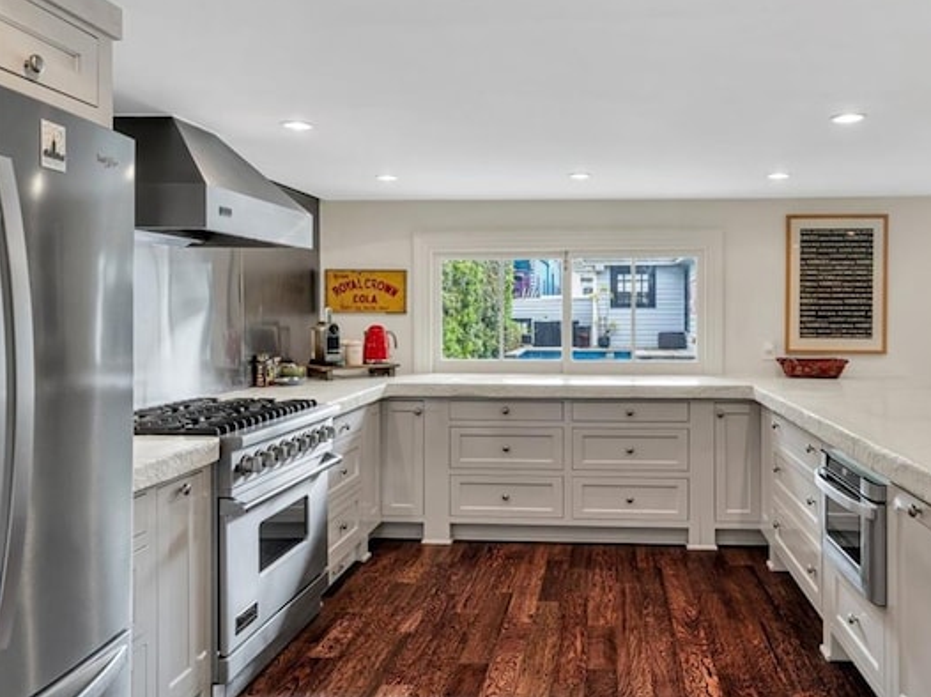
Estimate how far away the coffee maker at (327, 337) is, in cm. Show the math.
Edge pixels: (328, 308), (327, 365)
True size ≈ 36.8 cm
Apparent size = √((328 − 327)² + (365 − 308)²) = 57 px
Focal length ≈ 690 px
Distance = focal length × true size ÷ apparent size = 690 × 36.8 ÷ 57 = 445.5 cm
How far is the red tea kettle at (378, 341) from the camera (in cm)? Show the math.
Edge pixels: (380, 324), (380, 363)
True size ≈ 26.0 cm
Apparent size = 363 − 324 = 39 px
Distance = focal length × true size ÷ apparent size = 690 × 26.0 ÷ 39 = 460.0 cm
